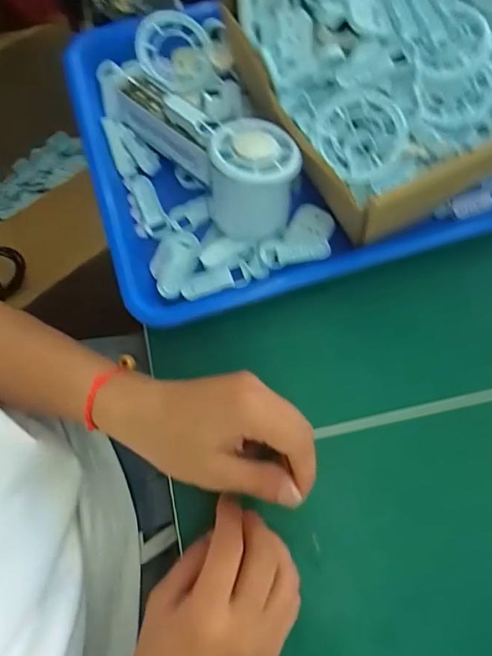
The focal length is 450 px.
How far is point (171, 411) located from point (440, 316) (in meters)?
0.24

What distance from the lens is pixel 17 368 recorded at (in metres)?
0.28

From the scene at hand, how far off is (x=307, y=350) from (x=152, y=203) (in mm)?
173

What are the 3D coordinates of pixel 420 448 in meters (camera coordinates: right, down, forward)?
(0.121, 0.084, 0.306)

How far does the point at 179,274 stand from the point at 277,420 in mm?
136

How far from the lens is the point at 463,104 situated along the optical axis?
279 mm

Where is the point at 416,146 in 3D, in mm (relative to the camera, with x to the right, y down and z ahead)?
(109, -115, 282)

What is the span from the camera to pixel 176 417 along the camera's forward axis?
0.26 metres

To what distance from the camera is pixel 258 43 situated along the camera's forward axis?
1.014ft

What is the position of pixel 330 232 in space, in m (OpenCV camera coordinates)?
(0.064, -0.072, 0.338)

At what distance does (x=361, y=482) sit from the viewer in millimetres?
305

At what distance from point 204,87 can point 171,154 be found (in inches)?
3.17

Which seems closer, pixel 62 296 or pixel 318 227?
pixel 318 227

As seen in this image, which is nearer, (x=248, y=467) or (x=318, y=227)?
(x=248, y=467)

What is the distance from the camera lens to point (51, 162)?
2.766 feet

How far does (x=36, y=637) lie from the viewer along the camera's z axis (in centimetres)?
25.0

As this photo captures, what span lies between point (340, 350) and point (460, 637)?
21.6 cm

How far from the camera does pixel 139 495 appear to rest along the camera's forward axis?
36.5 centimetres

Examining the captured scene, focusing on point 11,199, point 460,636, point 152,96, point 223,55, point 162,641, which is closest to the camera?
point 162,641

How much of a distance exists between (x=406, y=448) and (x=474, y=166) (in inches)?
7.37

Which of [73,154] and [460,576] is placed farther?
[73,154]

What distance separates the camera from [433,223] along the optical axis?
1.065ft

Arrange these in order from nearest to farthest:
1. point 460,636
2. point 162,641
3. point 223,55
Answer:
point 162,641 → point 460,636 → point 223,55
